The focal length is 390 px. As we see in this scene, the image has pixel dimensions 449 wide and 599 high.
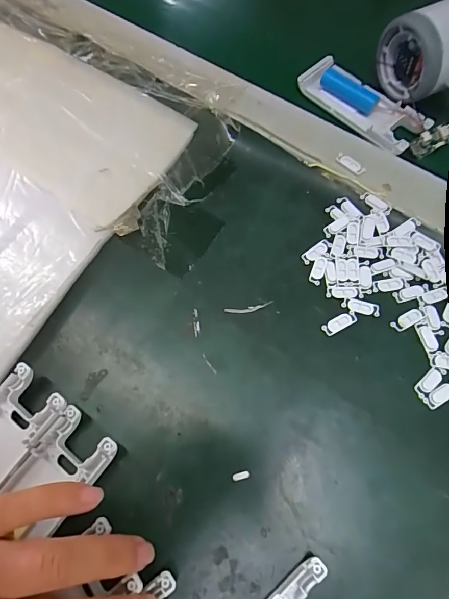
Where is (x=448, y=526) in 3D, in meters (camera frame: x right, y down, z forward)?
(0.121, 0.122, 0.212)

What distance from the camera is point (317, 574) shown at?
197 millimetres

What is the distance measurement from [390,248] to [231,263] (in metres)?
0.109

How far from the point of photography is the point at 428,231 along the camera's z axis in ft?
0.891

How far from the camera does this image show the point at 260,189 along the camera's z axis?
300 millimetres

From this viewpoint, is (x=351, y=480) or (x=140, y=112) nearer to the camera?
(x=351, y=480)

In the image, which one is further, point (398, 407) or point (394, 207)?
point (394, 207)

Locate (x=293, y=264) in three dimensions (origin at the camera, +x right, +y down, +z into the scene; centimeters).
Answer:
(4.8, -2.5, 27.4)

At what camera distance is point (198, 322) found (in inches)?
10.24

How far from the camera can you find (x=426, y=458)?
0.226 metres

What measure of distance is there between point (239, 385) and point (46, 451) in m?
0.119

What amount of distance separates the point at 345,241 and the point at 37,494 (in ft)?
0.764

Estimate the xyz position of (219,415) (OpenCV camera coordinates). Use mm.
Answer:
(-3, 70, 239)

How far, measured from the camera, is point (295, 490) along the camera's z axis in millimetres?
221

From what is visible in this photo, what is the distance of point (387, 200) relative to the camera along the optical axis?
0.282 metres

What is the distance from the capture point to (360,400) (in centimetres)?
23.9

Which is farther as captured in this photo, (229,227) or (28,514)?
(229,227)

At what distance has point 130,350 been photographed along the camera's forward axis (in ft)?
0.838

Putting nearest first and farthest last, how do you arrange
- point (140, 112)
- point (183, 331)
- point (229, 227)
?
point (183, 331), point (229, 227), point (140, 112)

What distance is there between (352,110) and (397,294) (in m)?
0.161

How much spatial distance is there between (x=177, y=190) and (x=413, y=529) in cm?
26.2

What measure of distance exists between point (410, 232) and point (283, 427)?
15.8cm

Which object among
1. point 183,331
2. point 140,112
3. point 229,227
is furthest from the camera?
point 140,112
